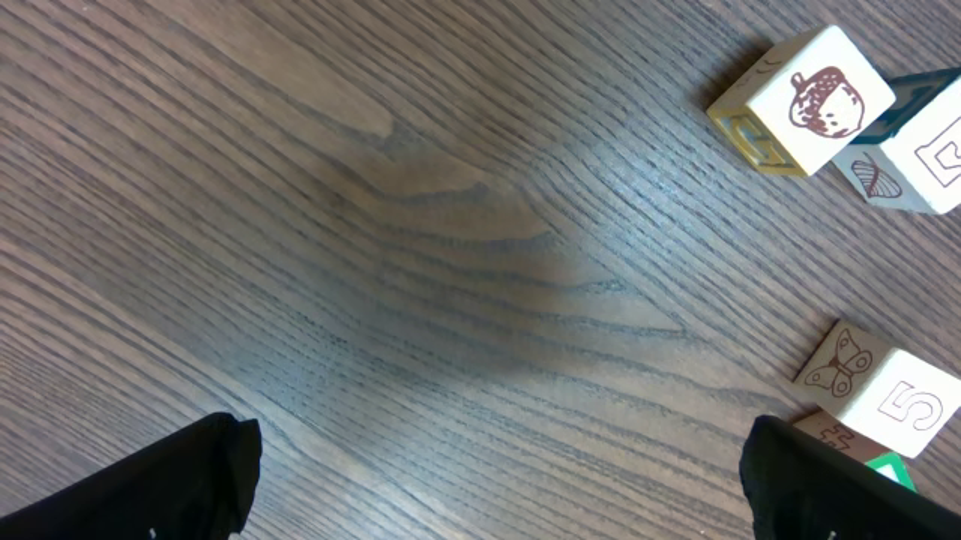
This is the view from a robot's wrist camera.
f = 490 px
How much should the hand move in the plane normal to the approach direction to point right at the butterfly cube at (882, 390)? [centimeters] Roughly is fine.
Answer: 13 centimeters right and 3 centimeters down
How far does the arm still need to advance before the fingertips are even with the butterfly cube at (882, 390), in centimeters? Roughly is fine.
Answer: 5 centimeters
